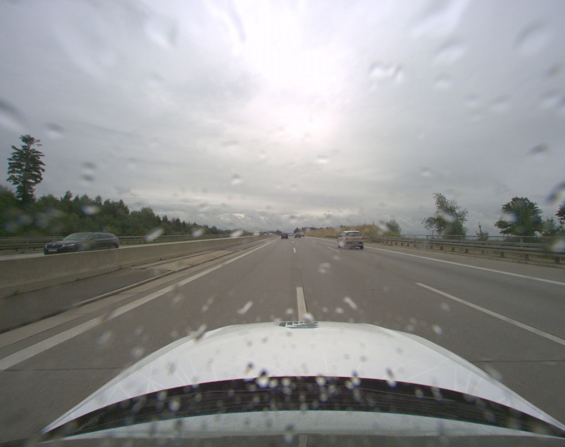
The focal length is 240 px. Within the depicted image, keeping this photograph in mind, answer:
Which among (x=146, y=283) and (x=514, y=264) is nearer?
(x=146, y=283)

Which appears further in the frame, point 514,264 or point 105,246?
point 105,246

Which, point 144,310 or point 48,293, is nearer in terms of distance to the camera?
point 144,310

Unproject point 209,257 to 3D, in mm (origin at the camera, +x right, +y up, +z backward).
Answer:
(-4480, -2095, -15168)

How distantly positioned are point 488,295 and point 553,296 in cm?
145

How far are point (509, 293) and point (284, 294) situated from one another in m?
5.47

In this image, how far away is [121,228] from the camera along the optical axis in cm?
6717

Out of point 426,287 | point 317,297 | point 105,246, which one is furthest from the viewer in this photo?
point 105,246

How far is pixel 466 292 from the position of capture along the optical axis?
223 inches

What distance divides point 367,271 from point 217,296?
18.9 ft

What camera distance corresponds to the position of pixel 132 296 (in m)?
6.16

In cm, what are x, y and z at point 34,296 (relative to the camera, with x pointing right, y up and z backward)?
(-612, -180, -626)

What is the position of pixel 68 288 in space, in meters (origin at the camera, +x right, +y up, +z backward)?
(-6.00, -1.83, -7.08)

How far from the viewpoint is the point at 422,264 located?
35.0 feet

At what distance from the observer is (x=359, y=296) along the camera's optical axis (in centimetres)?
550

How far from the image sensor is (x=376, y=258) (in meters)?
13.3

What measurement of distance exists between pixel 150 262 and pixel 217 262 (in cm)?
320

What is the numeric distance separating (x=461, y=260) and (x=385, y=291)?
9011 millimetres

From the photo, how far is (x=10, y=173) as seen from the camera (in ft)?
184

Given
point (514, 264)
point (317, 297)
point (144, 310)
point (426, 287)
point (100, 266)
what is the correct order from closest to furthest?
1. point (144, 310)
2. point (317, 297)
3. point (426, 287)
4. point (100, 266)
5. point (514, 264)

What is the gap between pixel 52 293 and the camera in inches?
260

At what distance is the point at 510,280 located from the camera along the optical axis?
6.81 meters

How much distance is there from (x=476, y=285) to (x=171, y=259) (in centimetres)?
1400
